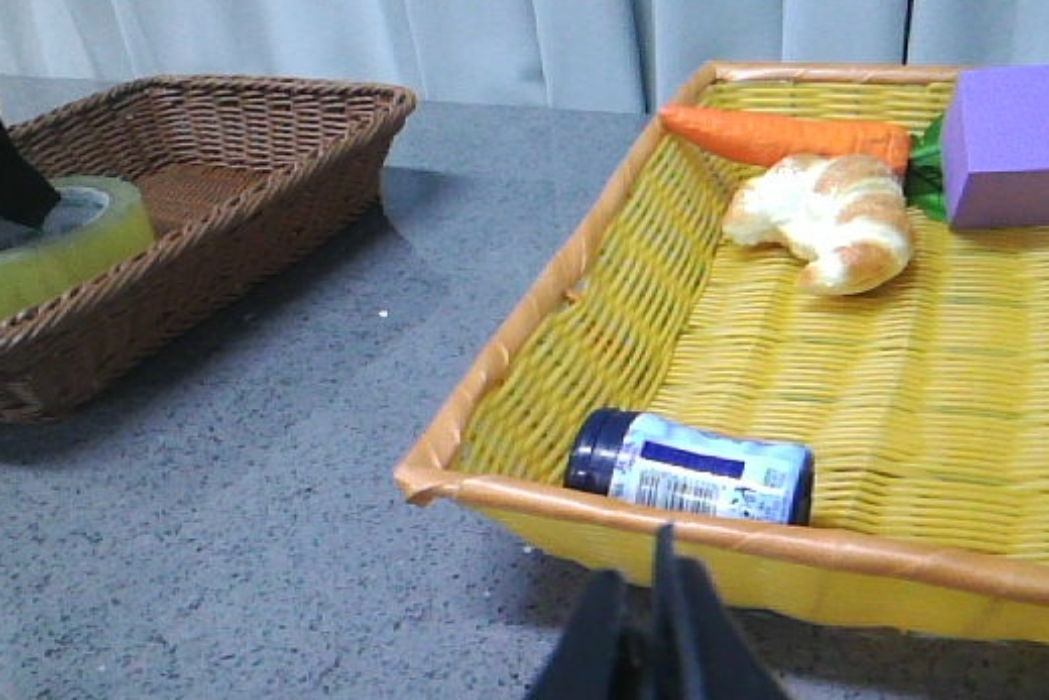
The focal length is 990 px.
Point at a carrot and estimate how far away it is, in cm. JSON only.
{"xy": [741, 136], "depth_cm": 52.8}
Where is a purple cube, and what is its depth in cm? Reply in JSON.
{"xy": [1019, 146], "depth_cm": 48.2}
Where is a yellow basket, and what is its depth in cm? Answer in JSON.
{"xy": [961, 398], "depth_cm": 41.9}
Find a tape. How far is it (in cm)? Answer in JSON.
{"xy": [99, 226], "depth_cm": 48.7}
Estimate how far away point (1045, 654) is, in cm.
31.7
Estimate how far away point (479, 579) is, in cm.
36.1
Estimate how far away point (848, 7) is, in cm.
68.9
